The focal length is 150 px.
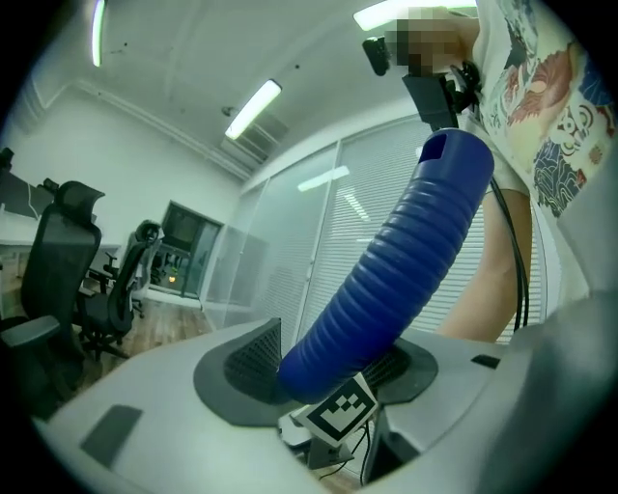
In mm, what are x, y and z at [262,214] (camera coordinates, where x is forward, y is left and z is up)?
(1730, 638, 400)

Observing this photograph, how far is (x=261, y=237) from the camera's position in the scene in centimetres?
153.2

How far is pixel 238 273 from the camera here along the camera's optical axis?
163.4cm

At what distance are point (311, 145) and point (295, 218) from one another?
1028 mm

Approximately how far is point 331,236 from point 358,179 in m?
0.449

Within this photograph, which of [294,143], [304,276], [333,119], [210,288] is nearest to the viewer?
[304,276]

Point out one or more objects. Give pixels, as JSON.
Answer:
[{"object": "blue ribbed grip", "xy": [396, 281]}]

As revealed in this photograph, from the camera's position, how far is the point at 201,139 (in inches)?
79.07

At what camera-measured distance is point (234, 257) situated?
1897 millimetres

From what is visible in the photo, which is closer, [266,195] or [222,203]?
[266,195]

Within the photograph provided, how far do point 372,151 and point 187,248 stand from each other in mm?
3498

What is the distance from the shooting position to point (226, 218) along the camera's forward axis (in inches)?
112.44

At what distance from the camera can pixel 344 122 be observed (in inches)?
50.57

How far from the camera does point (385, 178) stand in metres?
0.800

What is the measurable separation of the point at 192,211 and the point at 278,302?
2.786 meters

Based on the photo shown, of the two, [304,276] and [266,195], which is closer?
[304,276]

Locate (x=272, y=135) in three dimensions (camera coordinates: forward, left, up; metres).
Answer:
(2.519, 0.841, 2.305)

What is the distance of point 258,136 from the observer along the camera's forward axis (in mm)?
2363
